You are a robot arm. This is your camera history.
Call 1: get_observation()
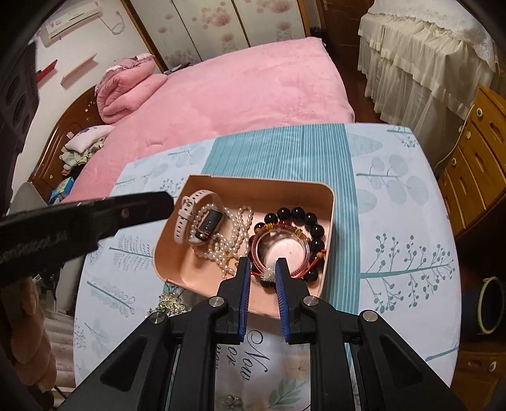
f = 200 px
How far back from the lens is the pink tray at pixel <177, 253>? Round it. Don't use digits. twenty-two centimetres
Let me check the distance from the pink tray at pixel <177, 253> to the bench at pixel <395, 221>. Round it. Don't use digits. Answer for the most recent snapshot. twenty-six centimetres
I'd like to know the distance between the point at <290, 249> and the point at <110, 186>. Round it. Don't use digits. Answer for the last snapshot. eighty-five centimetres
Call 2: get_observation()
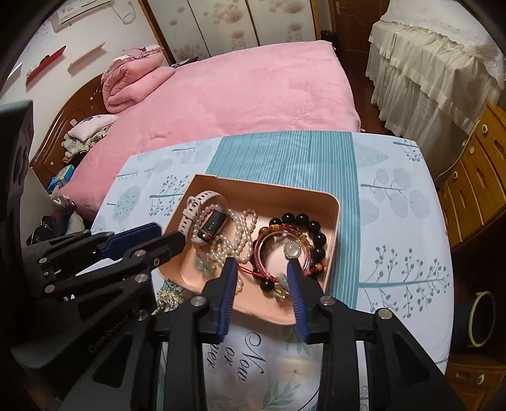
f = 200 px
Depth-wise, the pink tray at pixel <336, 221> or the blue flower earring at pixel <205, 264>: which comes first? the pink tray
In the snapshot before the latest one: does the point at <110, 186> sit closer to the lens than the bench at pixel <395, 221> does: no
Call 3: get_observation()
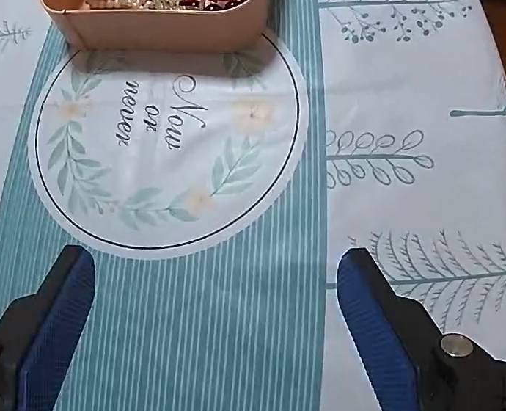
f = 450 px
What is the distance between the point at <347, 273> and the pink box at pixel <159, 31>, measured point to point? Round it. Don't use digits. twenty-four centimetres
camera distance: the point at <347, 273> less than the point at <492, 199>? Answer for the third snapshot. yes
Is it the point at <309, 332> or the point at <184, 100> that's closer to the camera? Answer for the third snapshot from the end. the point at <309, 332>
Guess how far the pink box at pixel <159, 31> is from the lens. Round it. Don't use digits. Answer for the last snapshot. thirty centimetres
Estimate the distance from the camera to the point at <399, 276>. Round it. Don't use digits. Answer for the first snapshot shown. sixteen centimetres
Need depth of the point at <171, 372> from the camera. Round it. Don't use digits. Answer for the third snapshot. twenty-five centimetres
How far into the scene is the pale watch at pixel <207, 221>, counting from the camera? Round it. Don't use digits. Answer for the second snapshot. twenty-four centimetres
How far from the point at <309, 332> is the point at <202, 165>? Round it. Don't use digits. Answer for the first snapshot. thirty-one centimetres
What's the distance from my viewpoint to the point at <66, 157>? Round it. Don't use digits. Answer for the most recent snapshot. thirty centimetres
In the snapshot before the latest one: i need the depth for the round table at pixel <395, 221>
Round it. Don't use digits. nineteen centimetres
